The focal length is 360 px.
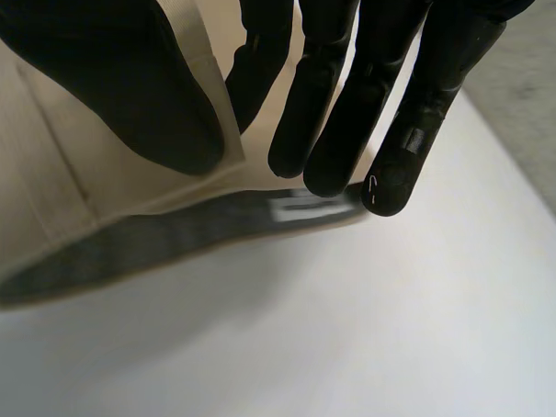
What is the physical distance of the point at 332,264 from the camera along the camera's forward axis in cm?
25.4

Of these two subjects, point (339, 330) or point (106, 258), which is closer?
point (106, 258)

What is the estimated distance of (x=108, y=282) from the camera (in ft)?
0.564

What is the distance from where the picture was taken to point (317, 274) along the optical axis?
0.795ft

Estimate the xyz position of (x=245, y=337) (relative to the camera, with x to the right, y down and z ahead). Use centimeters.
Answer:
(-1.7, 7.0, 19.6)

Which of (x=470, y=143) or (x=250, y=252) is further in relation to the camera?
(x=470, y=143)

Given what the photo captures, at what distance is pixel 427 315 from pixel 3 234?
0.928ft

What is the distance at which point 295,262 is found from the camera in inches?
9.32

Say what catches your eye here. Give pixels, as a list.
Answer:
- shorts [104, 197]

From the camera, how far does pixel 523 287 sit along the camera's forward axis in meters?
0.403

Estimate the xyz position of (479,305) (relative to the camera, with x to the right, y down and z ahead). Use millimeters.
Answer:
(186, 90, 335)

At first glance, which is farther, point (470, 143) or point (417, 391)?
point (470, 143)

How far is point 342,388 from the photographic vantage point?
21.4 centimetres

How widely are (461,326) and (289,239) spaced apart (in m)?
0.179

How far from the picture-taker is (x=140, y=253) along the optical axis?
18.5cm

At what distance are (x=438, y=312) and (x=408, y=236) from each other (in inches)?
2.64

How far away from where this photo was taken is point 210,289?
0.647 ft

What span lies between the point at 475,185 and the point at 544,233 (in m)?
0.164
